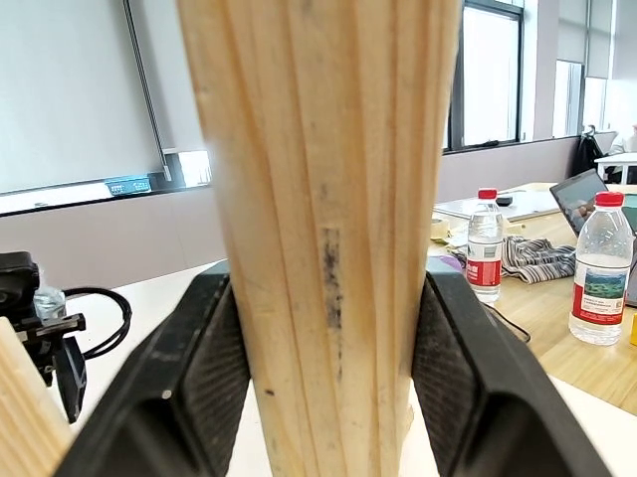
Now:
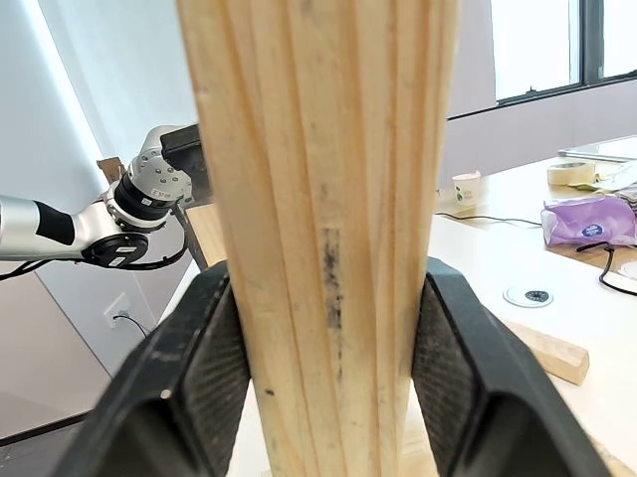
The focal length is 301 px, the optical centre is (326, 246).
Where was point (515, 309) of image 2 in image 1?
hidden
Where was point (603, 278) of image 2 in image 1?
hidden
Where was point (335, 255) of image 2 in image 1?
moved
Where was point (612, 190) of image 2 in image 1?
[455, 246]
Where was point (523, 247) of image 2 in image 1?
hidden
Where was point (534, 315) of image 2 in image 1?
hidden
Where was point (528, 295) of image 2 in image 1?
hidden
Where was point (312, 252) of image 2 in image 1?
moved
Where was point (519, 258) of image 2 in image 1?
hidden
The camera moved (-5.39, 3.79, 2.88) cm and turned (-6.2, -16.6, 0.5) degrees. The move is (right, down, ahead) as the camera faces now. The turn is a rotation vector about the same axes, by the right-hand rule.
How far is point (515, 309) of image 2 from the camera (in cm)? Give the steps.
Match in image 1: hidden, so can't triangulate
Depth: about 40.1 cm
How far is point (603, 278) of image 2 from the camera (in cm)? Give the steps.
Match in image 1: hidden, so can't triangulate
Depth: about 41.7 cm
